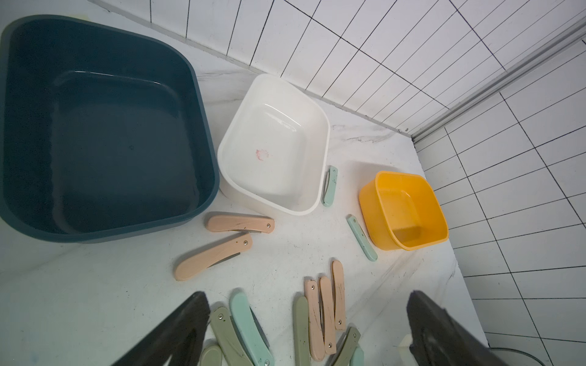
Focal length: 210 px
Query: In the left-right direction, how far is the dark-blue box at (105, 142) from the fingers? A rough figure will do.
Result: 24 cm left
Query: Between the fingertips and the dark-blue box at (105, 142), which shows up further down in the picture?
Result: the fingertips
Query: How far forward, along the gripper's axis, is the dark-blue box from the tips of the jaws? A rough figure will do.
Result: 19 cm
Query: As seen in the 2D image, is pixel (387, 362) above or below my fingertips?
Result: below
